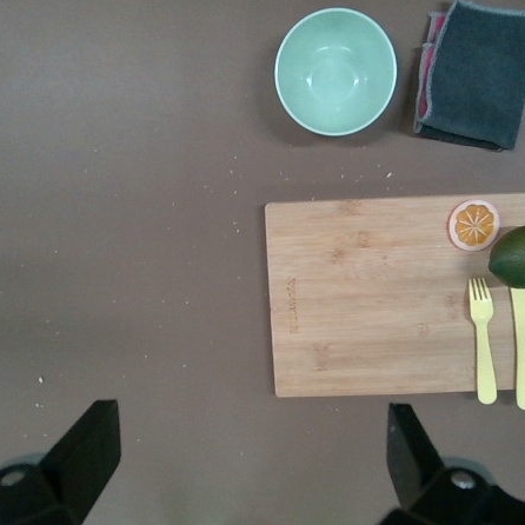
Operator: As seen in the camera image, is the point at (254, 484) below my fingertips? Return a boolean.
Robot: True
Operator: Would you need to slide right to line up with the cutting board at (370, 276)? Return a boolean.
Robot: True
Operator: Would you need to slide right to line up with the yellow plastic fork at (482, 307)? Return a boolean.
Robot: True
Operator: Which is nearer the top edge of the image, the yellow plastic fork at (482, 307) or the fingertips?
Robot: The yellow plastic fork at (482, 307)
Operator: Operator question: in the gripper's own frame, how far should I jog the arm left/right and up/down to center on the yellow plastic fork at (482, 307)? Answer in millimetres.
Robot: 234 millimetres right, 49 millimetres down
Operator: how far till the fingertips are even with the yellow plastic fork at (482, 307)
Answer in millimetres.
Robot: 345 millimetres
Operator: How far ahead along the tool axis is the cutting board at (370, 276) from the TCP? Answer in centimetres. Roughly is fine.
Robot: 36 centimetres
